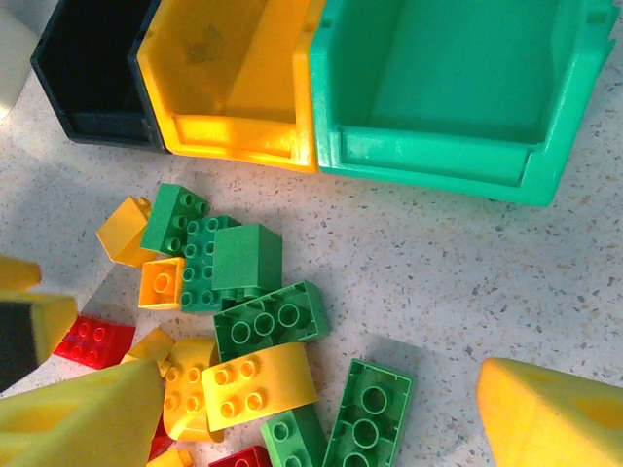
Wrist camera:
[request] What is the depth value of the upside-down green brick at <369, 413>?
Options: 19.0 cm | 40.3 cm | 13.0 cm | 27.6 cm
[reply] 19.0 cm
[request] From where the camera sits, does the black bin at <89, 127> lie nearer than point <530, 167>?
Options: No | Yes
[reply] No
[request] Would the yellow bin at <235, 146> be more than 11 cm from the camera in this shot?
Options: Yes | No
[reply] Yes
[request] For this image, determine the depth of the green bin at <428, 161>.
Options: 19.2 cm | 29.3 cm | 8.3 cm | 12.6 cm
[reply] 19.2 cm
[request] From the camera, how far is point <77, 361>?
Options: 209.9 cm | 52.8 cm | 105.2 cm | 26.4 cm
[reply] 26.4 cm
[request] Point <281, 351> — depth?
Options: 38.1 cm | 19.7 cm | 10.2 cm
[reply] 19.7 cm
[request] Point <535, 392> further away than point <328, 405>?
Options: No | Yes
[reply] No
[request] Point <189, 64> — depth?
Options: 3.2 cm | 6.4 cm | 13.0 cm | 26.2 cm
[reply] 26.2 cm
